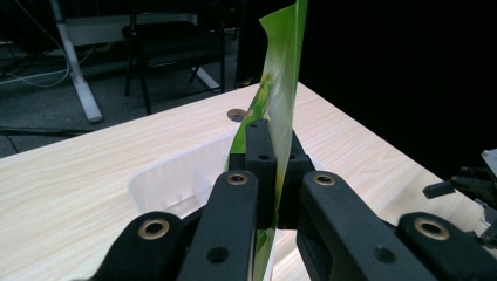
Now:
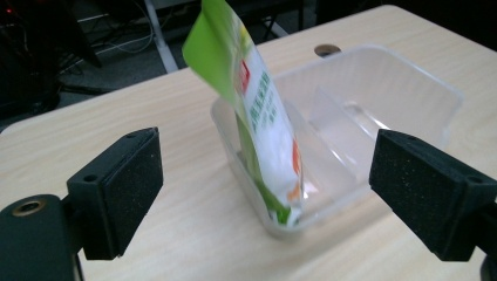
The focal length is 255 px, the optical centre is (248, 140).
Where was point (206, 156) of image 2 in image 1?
[123, 219]
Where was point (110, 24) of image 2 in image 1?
[15, 52]
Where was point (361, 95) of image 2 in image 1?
hidden
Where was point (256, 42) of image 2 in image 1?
[182, 85]
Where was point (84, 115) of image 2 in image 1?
out of view
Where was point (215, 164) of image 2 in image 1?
hidden
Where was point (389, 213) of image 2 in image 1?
[279, 259]
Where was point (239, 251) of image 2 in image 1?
out of view
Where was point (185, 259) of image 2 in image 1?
out of view
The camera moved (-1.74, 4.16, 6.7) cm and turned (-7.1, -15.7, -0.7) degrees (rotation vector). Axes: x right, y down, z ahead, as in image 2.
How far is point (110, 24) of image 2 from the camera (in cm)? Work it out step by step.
Same point in image 1: (15, 52)
Lens distortion: small
With the camera's turn undone = (15, 52) rotated by (7.1, 15.7, 0.7) degrees = (114, 32)
Parallax in y = 32 - 24 = 8 px, too small to triangulate
Depth by eye ≈ 185.2 cm
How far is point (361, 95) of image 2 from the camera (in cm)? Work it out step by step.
Same point in image 1: hidden, so can't triangulate
Depth by eye ≈ 35.8 cm
